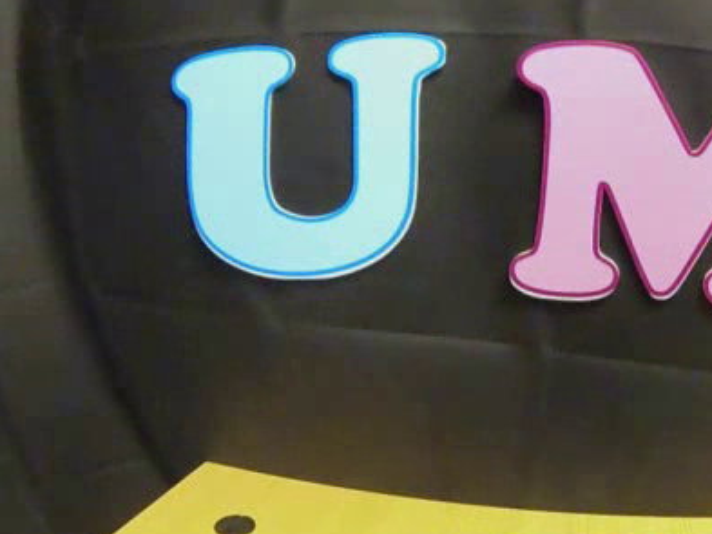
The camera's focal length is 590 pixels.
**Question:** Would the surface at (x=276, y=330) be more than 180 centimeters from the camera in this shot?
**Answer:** no

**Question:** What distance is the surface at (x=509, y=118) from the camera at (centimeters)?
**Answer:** Approximately 56.7 centimeters.

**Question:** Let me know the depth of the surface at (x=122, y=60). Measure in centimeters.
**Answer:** Depth: 72.0 centimeters.

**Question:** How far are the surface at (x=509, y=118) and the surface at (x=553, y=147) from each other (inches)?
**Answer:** Approximately 2.3 inches.

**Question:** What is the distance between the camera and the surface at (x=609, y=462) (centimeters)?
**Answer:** Roughly 61.2 centimeters.

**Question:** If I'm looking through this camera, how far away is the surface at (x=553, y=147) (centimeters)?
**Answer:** It's roughly 54.6 centimeters from the lens.

